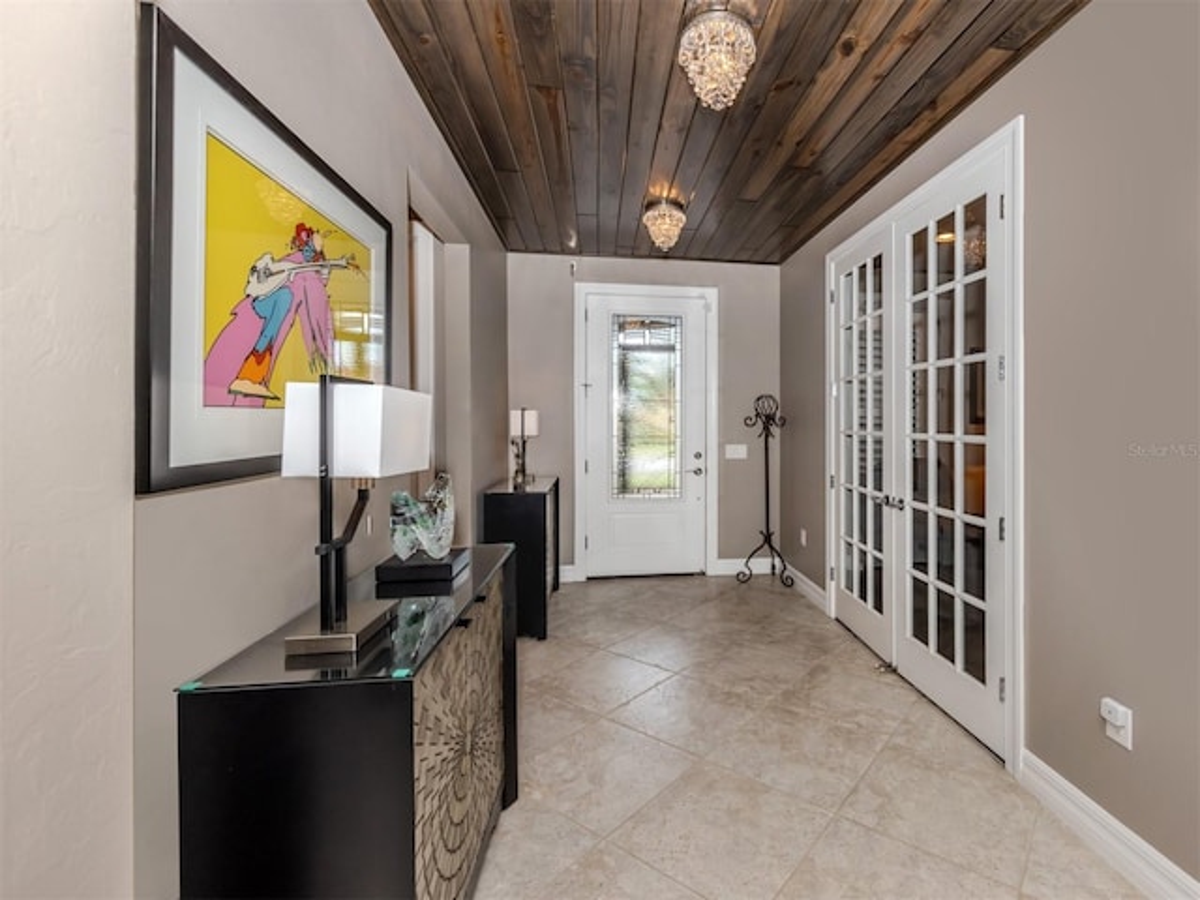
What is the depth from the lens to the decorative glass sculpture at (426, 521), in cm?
152.5
